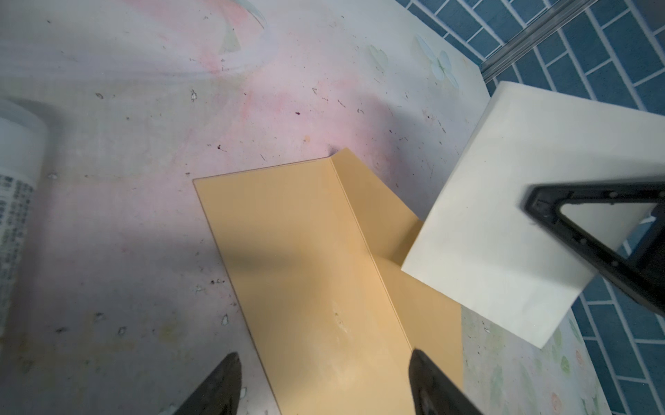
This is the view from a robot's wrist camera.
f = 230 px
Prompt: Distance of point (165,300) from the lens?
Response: 116 millimetres.

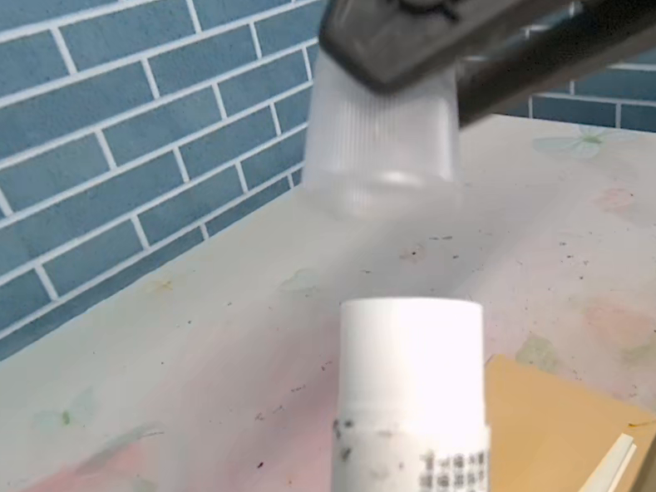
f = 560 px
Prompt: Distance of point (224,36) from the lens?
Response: 601 millimetres.

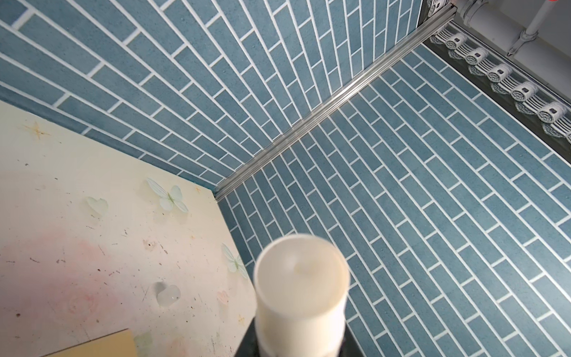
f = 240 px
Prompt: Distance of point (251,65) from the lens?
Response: 567 millimetres.

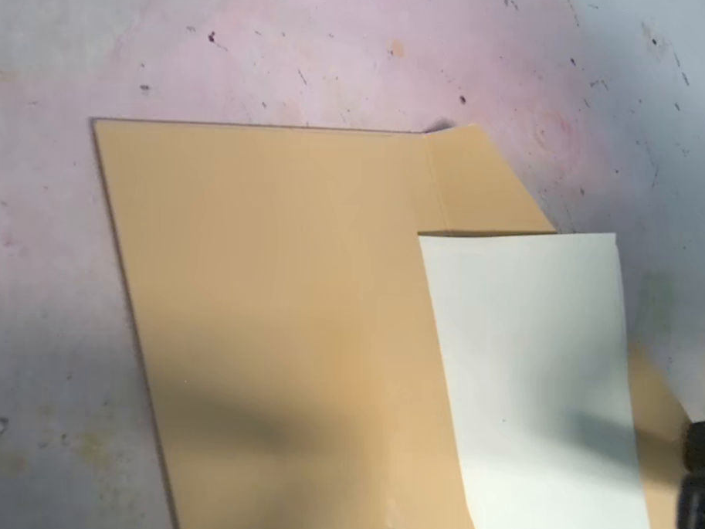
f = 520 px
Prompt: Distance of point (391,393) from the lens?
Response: 147 millimetres.

